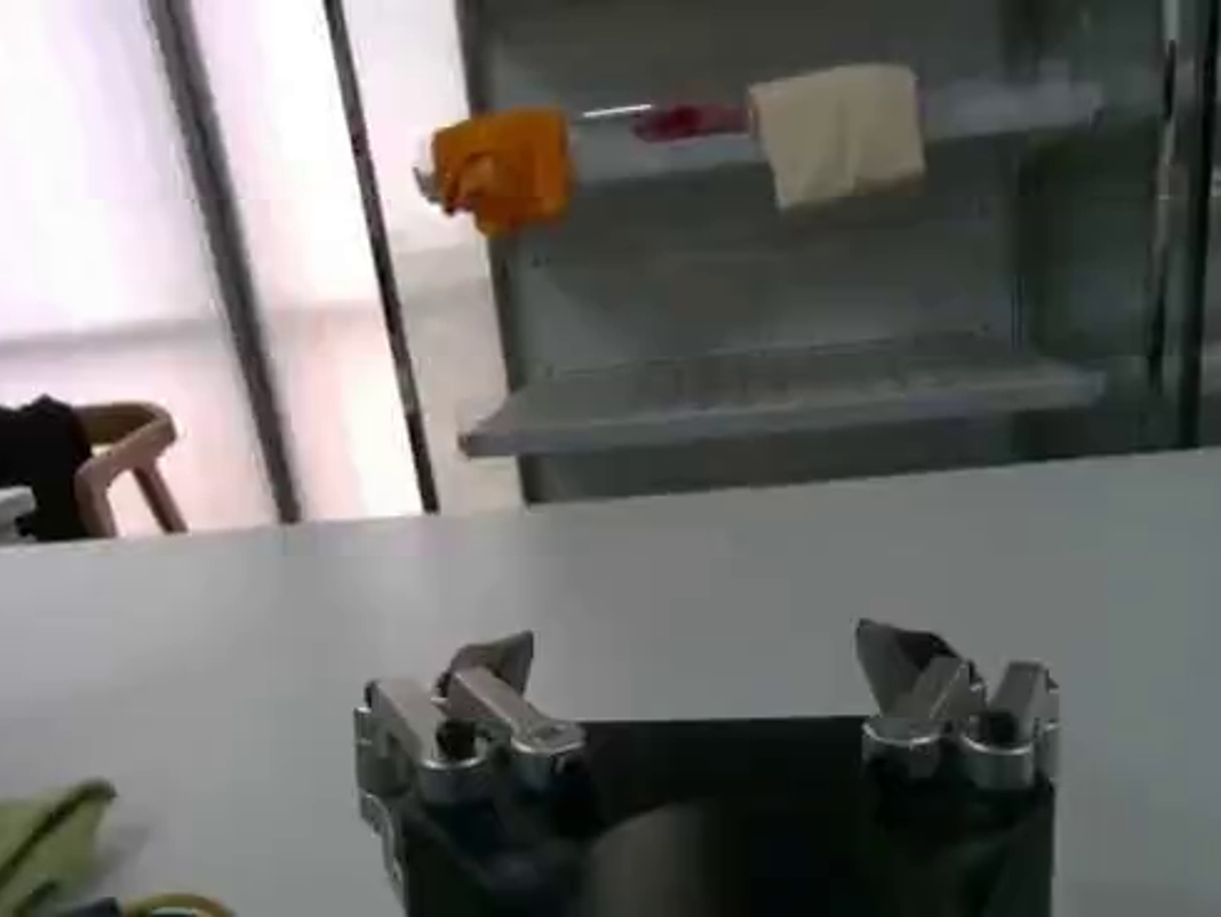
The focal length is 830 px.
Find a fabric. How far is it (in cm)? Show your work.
Position in the image: (838, 115)
Endpoints: (764, 150), (917, 116)
Apparent size = sqrt((917 - 764)^2 + (150 - 116)^2) = 157 px
Real size: about 19.5 cm
Distance from the camera = focal length * real size / apparent size = 830 * 19.5 / 157 = 103.1 cm
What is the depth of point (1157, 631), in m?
0.367
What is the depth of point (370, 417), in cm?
187.6
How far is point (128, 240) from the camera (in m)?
1.844
